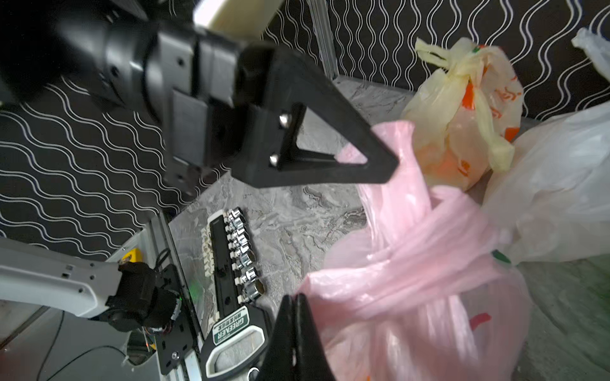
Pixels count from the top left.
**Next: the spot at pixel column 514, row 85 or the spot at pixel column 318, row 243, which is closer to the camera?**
The spot at pixel column 514, row 85

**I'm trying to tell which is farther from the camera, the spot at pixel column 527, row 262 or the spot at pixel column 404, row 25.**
The spot at pixel column 404, row 25

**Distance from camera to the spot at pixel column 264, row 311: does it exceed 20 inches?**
No

